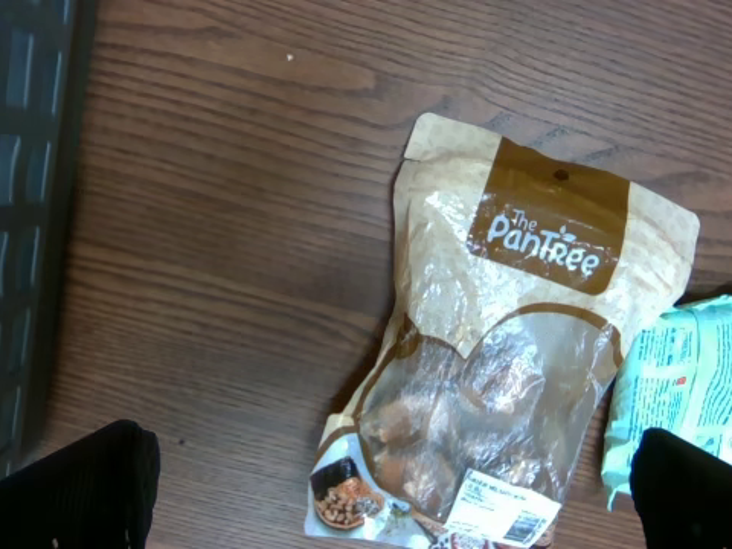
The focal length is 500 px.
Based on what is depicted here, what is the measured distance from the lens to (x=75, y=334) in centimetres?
27.0

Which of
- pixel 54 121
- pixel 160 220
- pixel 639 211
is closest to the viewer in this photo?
pixel 54 121

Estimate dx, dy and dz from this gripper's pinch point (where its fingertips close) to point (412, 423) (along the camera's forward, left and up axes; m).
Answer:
(0.149, -0.020, -0.040)

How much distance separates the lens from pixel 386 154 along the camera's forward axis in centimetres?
25.6

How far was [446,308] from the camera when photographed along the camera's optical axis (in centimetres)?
23.6

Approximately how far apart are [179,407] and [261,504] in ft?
0.239

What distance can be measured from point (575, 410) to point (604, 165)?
5.07 inches

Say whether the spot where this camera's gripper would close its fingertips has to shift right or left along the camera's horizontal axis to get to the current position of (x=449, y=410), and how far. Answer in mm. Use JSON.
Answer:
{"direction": "right", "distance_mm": 38}

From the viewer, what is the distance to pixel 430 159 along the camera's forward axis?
0.243 m

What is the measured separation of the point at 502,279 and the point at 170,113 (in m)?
0.185

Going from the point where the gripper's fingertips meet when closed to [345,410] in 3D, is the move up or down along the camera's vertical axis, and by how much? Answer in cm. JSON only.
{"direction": "down", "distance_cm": 3.7}

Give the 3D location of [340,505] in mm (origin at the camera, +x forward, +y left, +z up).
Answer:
(256, 13, -120)

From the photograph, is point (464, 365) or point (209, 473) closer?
point (464, 365)

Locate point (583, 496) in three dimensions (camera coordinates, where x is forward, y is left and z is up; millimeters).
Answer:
(286, -129, -132)

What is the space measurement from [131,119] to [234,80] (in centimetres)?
5.5

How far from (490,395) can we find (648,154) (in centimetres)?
15.3

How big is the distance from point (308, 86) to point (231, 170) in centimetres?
5.8

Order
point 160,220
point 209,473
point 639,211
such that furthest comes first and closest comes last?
point 209,473 > point 160,220 > point 639,211

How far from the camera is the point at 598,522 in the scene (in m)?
0.289

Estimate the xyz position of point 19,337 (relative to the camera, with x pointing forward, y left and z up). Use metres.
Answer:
(0.219, 0.150, -0.027)

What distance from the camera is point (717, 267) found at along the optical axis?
0.265 meters

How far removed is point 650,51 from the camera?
24.8cm

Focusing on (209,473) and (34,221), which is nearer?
(34,221)

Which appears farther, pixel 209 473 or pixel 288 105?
pixel 209 473

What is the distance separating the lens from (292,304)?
268 millimetres

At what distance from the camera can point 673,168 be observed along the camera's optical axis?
257mm

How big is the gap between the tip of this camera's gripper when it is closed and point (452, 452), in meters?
0.164
